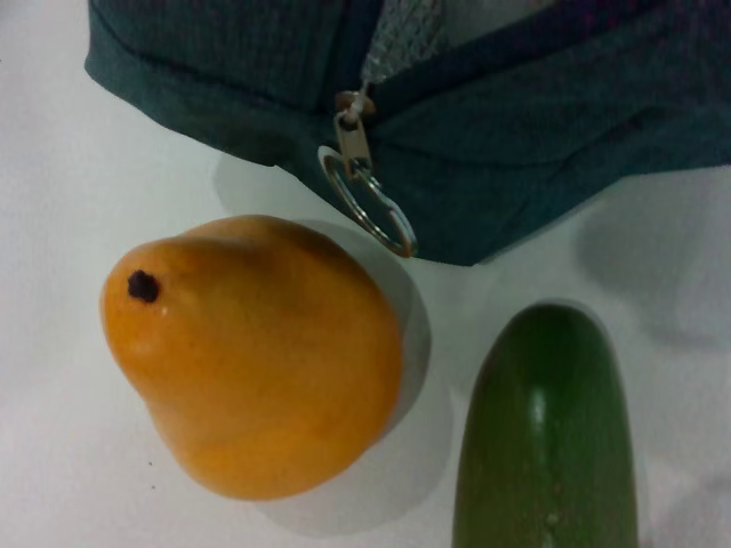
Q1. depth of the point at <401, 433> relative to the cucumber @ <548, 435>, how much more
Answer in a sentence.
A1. The extra depth of the point at <401, 433> over the cucumber @ <548, 435> is 57 mm.

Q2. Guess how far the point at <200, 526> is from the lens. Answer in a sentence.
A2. Measured from the camera, the point at <200, 526> is 221 mm away.

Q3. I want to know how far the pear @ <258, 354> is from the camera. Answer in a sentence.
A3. From the viewpoint of this photo, the pear @ <258, 354> is 153 mm away.

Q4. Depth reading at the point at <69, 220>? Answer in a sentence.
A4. The depth of the point at <69, 220> is 242 mm.

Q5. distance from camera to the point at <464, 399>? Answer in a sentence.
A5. By my estimate, the point at <464, 399> is 223 mm from the camera.

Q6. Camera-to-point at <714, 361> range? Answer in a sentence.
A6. Looking through the camera, the point at <714, 361> is about 220 mm away.

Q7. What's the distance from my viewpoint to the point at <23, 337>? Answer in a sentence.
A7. From where the picture was taken, the point at <23, 337> is about 235 mm away.

